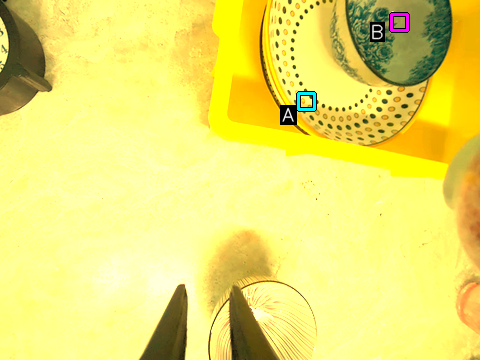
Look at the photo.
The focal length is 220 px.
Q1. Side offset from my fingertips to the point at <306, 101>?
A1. Right: 111 mm

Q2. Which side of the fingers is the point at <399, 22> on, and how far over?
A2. Right: 208 mm

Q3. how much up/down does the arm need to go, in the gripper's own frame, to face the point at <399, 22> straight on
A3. Up: 111 mm

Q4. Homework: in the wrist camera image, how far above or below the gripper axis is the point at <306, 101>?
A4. Up: 40 mm

